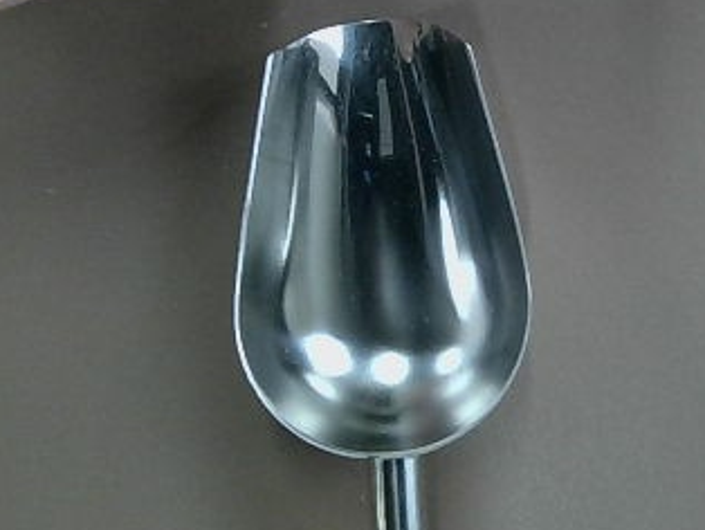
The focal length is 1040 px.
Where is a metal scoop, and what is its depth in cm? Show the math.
Pixel: (380, 322)
Edges: (254, 386), (506, 386)
Size in the image = 506 − 254 = 252 px
Physical size ≈ 8.1 cm
Distance from the camera = focal length × physical size / size in the image = 1040 × 8.1 / 252 = 33.4 cm
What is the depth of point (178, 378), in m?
0.383
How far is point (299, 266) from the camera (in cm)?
34.2
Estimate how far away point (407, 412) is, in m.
0.336
